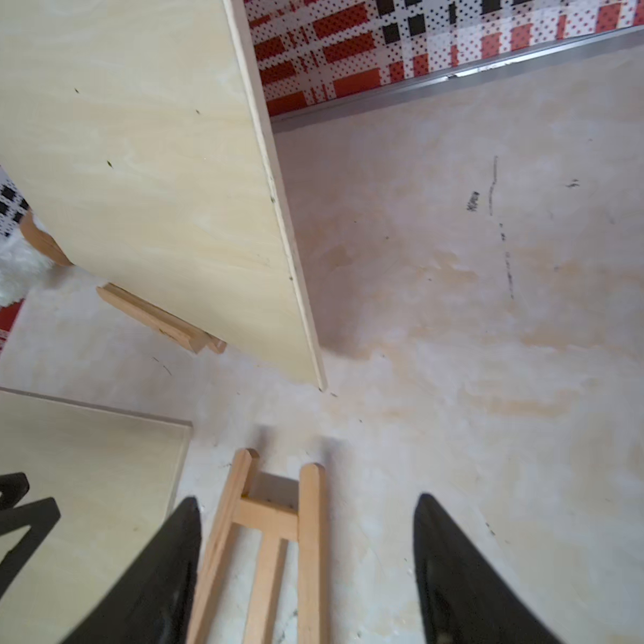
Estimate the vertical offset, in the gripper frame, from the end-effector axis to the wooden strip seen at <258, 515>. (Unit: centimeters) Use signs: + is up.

-18.4

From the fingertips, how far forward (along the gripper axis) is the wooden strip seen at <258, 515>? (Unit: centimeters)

13.7

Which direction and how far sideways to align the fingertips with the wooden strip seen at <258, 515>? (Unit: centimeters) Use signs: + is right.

-3.6

